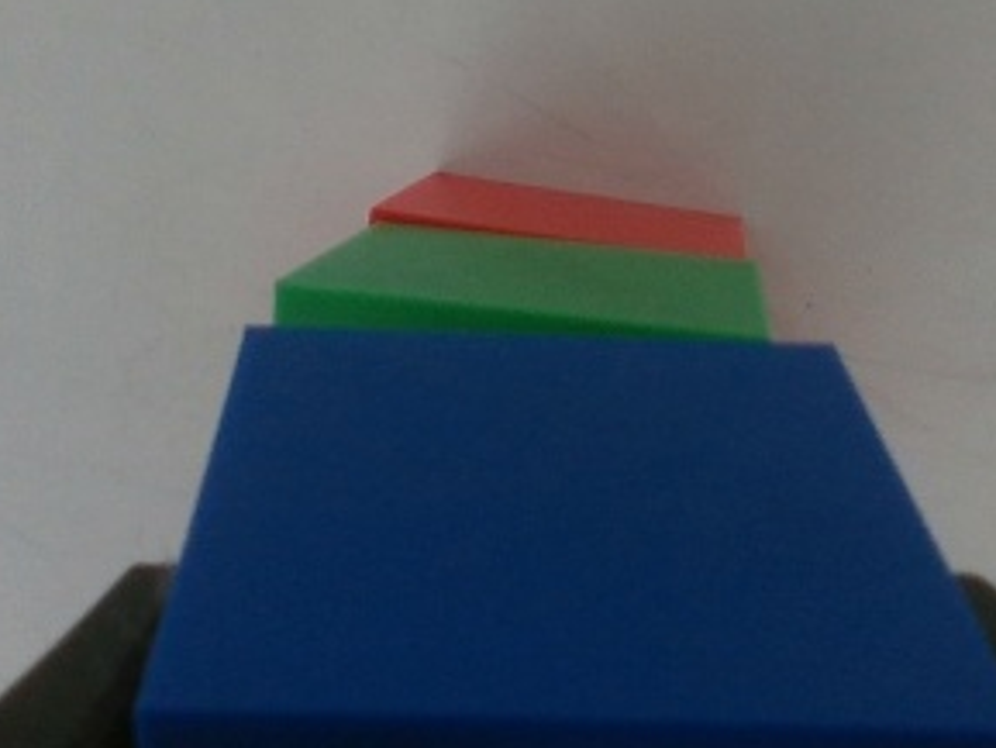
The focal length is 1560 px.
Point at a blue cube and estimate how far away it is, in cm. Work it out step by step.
Pixel: (570, 649)
Edges: (167, 611), (966, 611)
Size in the image = 966 − 167 = 799 px
Actual size ≈ 5.3 cm
Depth = focal length × actual size ÷ size in the image = 1560 × 5.3 ÷ 799 = 10.3 cm
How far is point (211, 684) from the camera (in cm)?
9.3
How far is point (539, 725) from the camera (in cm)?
9.8
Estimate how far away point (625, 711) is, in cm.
9.9
